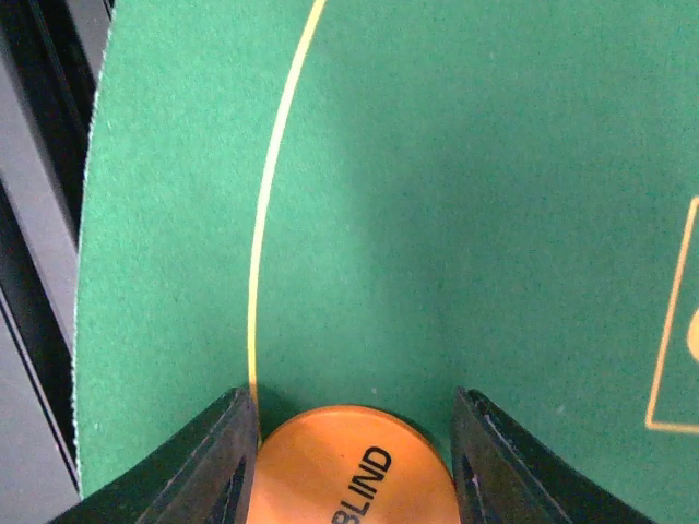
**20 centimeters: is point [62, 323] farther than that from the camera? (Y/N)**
N

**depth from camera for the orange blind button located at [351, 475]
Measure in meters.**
around 0.091 meters

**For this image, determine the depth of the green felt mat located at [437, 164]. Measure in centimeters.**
around 9.0 centimeters

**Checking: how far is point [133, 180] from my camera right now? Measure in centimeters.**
around 8.5 centimeters

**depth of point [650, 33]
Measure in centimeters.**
around 9.1 centimeters

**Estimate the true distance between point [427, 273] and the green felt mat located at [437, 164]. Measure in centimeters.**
around 2.3 centimeters

